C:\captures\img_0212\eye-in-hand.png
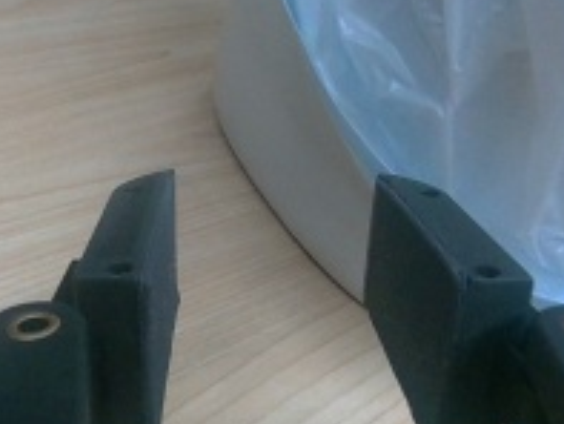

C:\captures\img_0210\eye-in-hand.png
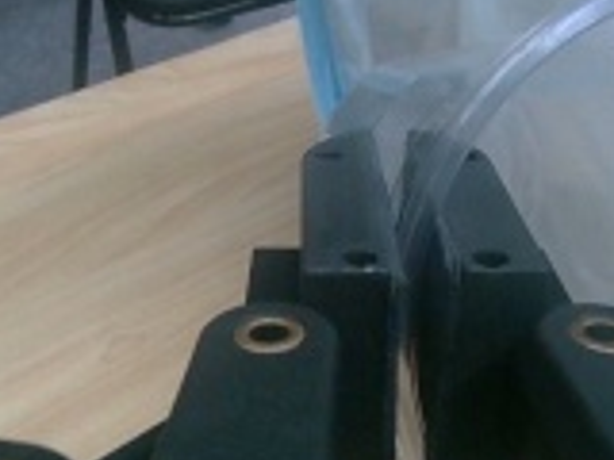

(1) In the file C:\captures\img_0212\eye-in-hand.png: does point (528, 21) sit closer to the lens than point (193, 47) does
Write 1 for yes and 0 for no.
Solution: 1
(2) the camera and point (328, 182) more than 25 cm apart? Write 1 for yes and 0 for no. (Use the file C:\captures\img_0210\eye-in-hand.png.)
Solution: 0
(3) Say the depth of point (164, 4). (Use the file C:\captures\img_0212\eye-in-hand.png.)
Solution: 33.6 cm
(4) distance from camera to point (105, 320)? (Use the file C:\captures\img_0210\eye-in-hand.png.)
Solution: 36.7 cm
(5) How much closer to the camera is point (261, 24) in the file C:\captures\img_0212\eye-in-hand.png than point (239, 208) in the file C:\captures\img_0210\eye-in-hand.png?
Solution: 20.1 cm
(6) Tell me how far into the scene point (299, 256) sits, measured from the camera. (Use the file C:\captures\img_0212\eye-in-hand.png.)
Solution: 24.1 cm
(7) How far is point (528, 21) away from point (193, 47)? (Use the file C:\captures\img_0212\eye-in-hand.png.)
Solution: 20.6 cm
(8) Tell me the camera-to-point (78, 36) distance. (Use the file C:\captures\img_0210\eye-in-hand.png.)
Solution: 113.4 cm
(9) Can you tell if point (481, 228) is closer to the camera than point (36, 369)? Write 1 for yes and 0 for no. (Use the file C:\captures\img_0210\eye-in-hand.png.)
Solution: 1
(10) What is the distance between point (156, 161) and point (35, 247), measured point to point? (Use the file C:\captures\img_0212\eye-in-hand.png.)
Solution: 6.5 cm
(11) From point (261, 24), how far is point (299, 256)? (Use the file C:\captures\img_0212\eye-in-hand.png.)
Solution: 8.7 cm
